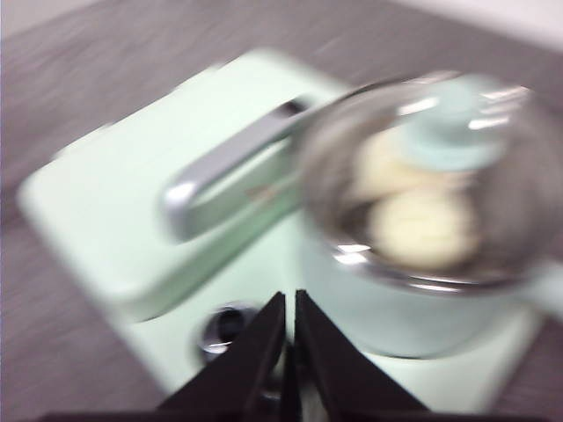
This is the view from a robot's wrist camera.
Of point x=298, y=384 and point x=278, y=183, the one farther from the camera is point x=278, y=183.
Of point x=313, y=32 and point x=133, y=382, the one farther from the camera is point x=313, y=32.
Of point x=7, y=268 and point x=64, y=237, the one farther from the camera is point x=7, y=268.
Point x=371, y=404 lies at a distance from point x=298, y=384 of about 1.8 inches.
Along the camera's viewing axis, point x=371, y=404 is 2.7 inches out.
